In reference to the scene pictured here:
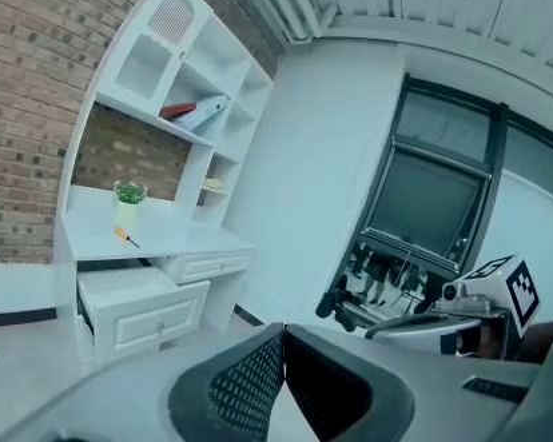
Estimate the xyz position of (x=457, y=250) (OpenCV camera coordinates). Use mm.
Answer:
(1449, 233, 1280)

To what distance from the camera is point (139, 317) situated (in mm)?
472

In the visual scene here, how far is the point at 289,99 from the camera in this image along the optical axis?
1626 millimetres

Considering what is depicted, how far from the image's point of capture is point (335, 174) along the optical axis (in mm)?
1433

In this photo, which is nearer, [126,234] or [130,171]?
[126,234]

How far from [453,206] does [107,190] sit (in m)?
2.449

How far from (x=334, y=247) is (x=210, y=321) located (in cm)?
113.6

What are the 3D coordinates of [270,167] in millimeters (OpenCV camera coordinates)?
(-51, -444, 1644)

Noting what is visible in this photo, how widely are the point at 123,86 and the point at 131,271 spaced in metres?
0.782

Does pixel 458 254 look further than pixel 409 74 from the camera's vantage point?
No

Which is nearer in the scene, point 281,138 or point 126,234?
point 126,234

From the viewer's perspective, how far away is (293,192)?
155.2 centimetres

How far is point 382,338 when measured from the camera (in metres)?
0.141

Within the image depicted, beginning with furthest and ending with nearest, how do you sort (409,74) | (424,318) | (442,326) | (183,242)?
1. (409,74)
2. (183,242)
3. (424,318)
4. (442,326)

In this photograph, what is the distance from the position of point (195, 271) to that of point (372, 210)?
1377 mm

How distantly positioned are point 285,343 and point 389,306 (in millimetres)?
1796

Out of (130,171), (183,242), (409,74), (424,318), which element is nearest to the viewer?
(424,318)

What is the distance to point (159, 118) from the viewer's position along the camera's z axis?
2.721 feet

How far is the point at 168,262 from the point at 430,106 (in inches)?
91.54

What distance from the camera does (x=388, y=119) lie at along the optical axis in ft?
4.241

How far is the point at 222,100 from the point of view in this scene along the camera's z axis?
1.093 meters

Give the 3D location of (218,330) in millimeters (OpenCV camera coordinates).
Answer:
(-460, 862, 1442)

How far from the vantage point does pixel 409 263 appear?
56.43 inches
